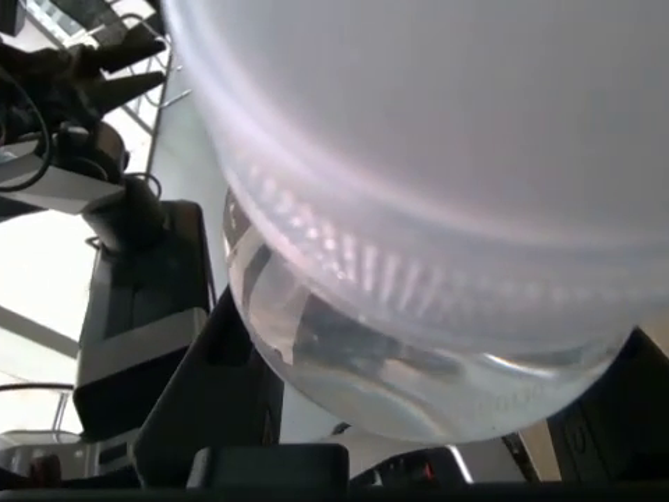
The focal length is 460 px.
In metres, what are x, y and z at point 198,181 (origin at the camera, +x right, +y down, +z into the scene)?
(-0.691, -0.358, 2.389)

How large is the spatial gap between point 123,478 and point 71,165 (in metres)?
0.31

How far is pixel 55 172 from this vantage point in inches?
18.69

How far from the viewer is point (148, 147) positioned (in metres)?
2.92

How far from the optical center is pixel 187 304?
0.52 meters

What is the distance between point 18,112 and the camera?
1.443 feet

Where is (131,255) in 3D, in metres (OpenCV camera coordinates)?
(-0.243, 0.005, 0.565)

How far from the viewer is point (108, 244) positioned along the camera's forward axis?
0.56 metres

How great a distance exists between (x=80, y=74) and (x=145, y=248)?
0.668 ft

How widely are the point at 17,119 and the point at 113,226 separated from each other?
143 mm

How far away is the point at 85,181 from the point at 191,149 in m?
2.28

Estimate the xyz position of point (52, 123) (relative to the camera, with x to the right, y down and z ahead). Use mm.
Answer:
(-271, -124, 454)

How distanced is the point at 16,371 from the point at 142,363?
1555 millimetres

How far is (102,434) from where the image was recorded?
1.448 feet

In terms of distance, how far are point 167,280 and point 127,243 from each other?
0.230 ft

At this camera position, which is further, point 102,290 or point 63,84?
point 102,290

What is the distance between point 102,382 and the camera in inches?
18.27

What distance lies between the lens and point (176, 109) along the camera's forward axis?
312.0cm

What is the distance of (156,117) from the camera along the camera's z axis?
316.2cm
